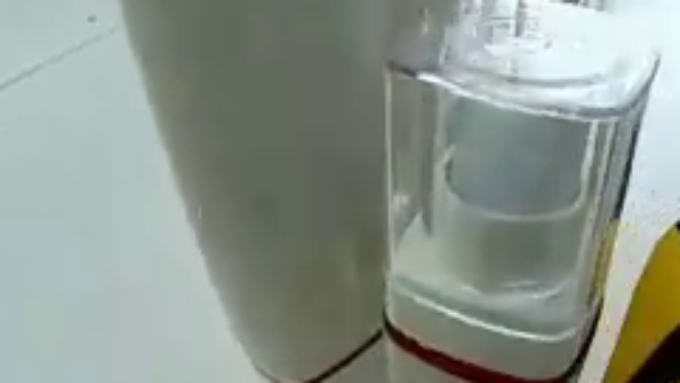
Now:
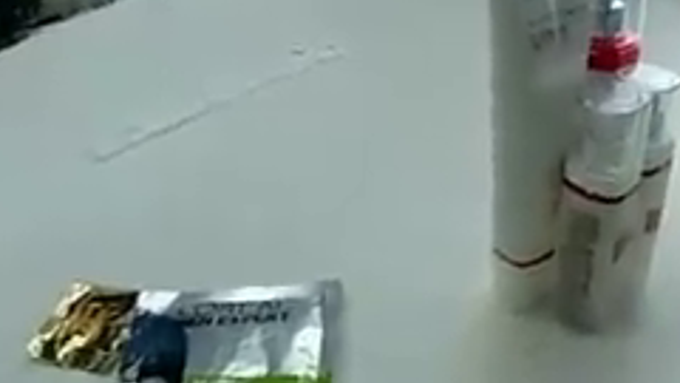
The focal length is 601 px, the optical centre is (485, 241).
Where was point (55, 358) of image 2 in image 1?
out of view
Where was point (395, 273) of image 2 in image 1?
[114, 378]
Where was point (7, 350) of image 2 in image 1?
out of view
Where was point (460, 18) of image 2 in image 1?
out of view
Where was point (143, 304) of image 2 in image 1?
out of view
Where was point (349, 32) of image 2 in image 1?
out of view
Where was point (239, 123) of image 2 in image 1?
out of view
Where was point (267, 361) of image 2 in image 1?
out of view
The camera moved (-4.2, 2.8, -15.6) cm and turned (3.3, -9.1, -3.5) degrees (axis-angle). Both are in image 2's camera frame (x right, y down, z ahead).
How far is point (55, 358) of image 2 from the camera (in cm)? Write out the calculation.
Same point in image 1: out of view, so can't triangulate
Depth by eye ≈ 26.3 cm
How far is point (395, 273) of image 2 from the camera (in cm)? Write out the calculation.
Same point in image 1: (114, 378)
Lens distortion: too large to triangulate
Depth by eye ≈ 32.8 cm
